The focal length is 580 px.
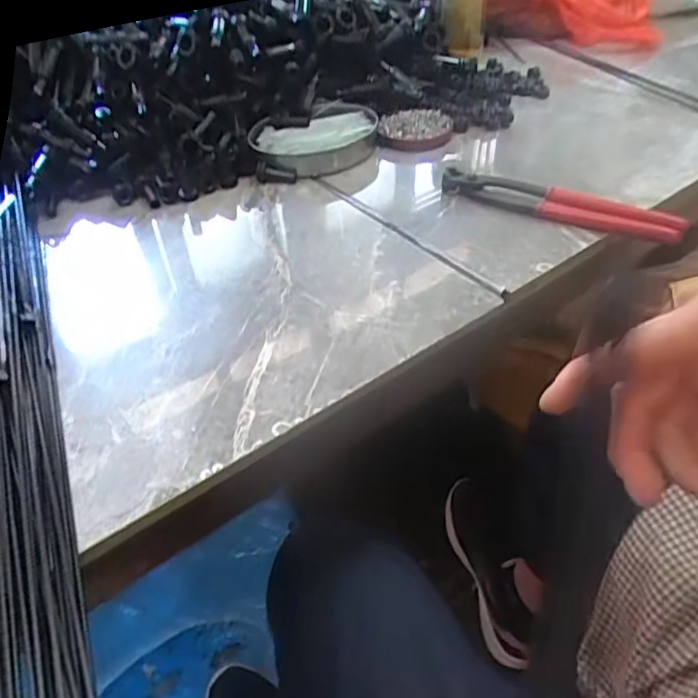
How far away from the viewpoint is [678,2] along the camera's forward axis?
31.87 inches

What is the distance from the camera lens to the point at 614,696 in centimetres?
44.5

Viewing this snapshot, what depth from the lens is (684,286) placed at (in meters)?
0.627

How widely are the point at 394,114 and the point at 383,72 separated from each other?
0.080 metres

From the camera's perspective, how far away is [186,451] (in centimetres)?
33.4

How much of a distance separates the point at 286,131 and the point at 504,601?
2.147 feet

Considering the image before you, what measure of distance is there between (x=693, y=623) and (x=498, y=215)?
345mm

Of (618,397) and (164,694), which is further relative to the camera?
(164,694)

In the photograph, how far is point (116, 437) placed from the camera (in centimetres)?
34.4

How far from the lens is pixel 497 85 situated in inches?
26.32

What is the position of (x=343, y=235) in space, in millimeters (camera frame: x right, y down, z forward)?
(-5, -97, 495)

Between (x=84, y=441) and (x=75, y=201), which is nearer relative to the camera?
(x=84, y=441)

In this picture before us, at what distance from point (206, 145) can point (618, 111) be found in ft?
1.490

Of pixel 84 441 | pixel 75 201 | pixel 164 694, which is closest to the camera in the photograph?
pixel 84 441

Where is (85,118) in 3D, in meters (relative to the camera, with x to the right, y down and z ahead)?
(-0.256, -0.224, 0.562)

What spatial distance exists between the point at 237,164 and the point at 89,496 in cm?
35.7

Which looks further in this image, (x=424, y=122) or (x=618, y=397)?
(x=424, y=122)

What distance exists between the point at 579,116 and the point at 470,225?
0.251 meters

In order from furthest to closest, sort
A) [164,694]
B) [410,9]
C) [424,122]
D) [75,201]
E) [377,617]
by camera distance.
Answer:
[164,694] → [410,9] → [424,122] → [75,201] → [377,617]

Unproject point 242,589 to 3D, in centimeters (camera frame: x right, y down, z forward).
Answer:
(-18.9, 42.8, 102.8)

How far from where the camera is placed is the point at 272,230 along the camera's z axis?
0.501m

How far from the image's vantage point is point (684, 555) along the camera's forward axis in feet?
1.391

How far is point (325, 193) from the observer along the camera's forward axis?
1.798 feet
